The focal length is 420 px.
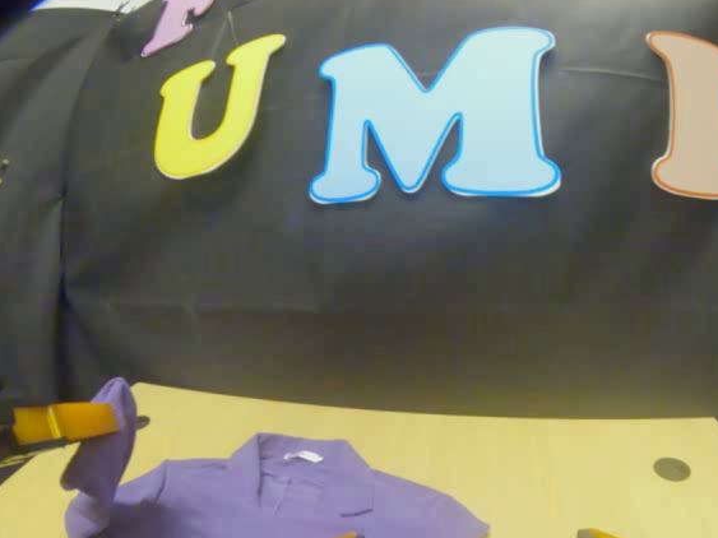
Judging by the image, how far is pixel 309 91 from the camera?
0.628 metres

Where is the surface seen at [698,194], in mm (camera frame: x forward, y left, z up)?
(405, -432, 146)

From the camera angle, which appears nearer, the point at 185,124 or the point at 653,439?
the point at 653,439

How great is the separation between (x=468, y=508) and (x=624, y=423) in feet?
0.956

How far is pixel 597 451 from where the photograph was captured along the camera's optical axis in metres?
0.401

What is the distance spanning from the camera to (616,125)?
43.8 cm

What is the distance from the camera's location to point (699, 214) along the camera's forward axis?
16.16 inches

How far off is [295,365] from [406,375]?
19.8 centimetres

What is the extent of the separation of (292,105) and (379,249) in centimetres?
32.8

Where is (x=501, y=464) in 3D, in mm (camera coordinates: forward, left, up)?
(418, -165, -267)

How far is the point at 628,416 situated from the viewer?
47.8cm

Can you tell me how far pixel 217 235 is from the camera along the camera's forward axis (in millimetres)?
716

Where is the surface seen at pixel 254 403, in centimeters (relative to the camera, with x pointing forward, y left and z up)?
(68.1, 19.7, -25.7)

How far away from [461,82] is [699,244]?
0.416 metres

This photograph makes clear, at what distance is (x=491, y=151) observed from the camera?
1.639ft

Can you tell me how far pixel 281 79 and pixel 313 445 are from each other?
2.199ft

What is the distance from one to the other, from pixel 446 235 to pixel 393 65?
1.040ft

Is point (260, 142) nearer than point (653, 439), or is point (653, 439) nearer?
point (653, 439)

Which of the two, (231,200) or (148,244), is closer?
(231,200)

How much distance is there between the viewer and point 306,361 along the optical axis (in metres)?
0.666

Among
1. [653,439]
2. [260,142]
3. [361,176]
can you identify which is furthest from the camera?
[260,142]

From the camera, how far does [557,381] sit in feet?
1.691

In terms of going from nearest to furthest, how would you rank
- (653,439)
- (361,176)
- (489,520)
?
1. (489,520)
2. (653,439)
3. (361,176)
